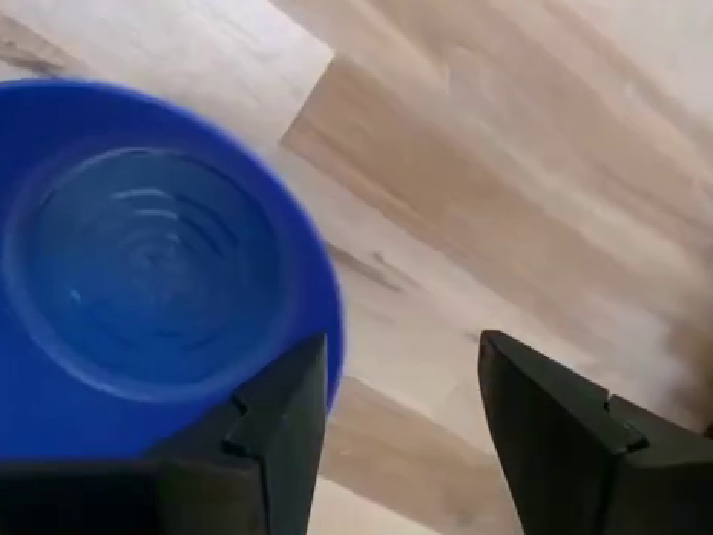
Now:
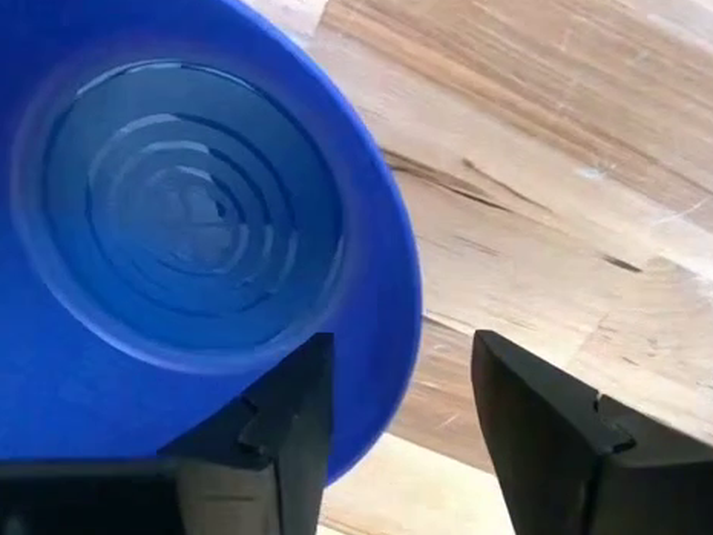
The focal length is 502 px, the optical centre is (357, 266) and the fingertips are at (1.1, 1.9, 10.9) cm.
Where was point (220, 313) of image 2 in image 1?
[174, 354]
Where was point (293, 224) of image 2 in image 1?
[242, 278]
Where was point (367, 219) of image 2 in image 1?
[303, 279]
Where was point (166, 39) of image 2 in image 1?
[150, 135]
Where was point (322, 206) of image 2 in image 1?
[269, 266]
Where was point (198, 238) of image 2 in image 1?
[162, 288]
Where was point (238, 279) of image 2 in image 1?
[193, 325]
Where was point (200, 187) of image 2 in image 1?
[169, 246]
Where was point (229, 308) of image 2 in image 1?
[182, 350]
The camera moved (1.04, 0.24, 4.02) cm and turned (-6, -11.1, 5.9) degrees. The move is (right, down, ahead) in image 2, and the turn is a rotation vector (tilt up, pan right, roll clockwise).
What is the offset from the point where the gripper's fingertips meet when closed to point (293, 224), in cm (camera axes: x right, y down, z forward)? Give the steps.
Match in image 1: (242, 278)
Lens distortion: small
Corrected for the turn = (242, 278) rotated by (6, 11.1, -5.9) degrees = (340, 232)
Disparity in x = 340 - 293 = 47 px
Pixels from centre = 340 - 357 = -17 px
Depth = (focal length * move right - pixels from centre * move ahead) / disparity = (502 * 1.04 - (-17) * 4.02) / 47 = (522.08 - (-68.34)) / 47 = 590.42 / 47 = 12.6 cm
Right of the camera = (x - centre x) * depth / focal length = (293 - 357) * 12.6 / 502 = -1.6 cm
Down from the camera = (y - centre y) * depth / focal length = (224 - 266) * 12.6 / 502 = -1.1 cm
From the fingertips = (right, down, depth) - fingertips = (-1.6, -1.1, 12.6) - (1.1, 1.9, 10.9) = (-2.7, -3.0, 1.7) cm
Would the fingertips close on that exact spot? no
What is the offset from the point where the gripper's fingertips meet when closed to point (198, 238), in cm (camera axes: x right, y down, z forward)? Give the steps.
Match in image 1: (162, 288)
Lens distortion: small
Corrected for the turn = (162, 288) rotated by (6, 11.1, -5.9) degrees = (268, 250)
Disparity in x = 268 - 198 = 70 px
Pixels from centre = 268 - 357 = -89 px
Depth = (focal length * move right - pixels from centre * move ahead) / disparity = (502 * 1.04 - (-89) * 4.02) / 70 = (522.08 - (-357.78)) / 70 = 879.86 / 70 = 12.6 cm
Right of the camera = (x - centre x) * depth / focal length = (198 - 357) * 12.6 / 502 = -4.0 cm
Down from the camera = (y - centre y) * depth / focal length = (238 - 266) * 12.6 / 502 = -0.7 cm
From the fingertips = (right, down, depth) - fingertips = (-4.0, -0.7, 12.6) - (1.1, 1.9, 10.9) = (-5.1, -2.6, 1.7) cm
Would the fingertips close on that exact spot? no
